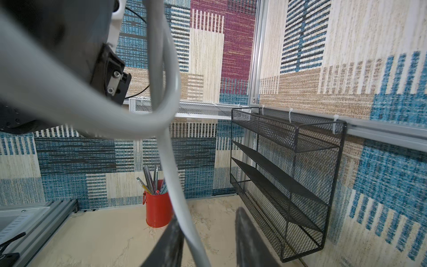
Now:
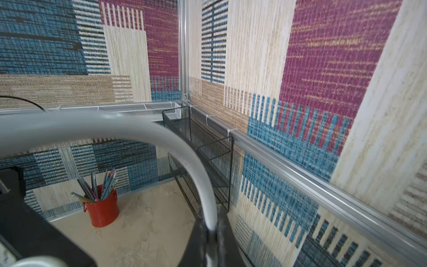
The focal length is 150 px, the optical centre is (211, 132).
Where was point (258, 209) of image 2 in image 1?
[397, 251]
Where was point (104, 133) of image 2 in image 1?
moved
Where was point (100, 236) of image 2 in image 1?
[152, 237]
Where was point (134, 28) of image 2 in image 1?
[214, 31]
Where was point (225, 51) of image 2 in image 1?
[327, 25]
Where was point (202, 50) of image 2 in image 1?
[285, 42]
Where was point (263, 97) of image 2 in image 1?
[415, 53]
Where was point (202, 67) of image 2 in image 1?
[283, 60]
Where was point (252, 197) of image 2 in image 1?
[379, 228]
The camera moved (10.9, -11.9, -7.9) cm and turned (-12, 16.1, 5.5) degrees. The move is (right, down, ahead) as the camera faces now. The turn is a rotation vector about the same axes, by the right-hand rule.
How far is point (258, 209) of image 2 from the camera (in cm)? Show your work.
In image 1: (397, 251)
Lens distortion: small, but non-square pixels can throw off triangulation
Depth ≈ 45.7 cm
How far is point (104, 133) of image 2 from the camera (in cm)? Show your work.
In image 1: it moved, so can't triangulate
Depth ≈ 4.5 cm
